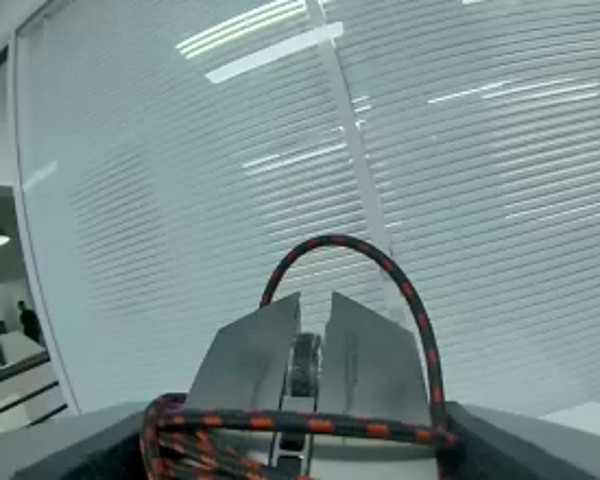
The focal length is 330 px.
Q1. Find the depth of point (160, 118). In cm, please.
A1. I'd say 83.8 cm.

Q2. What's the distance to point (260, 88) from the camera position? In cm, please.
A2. Roughly 76.5 cm from the viewpoint.

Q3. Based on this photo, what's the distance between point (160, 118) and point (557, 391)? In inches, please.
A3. About 49.0 in apart.

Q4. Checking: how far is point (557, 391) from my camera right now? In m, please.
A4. Close to 0.633 m.

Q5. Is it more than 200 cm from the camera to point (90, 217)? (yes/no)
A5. No

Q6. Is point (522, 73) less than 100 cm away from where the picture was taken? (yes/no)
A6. Yes

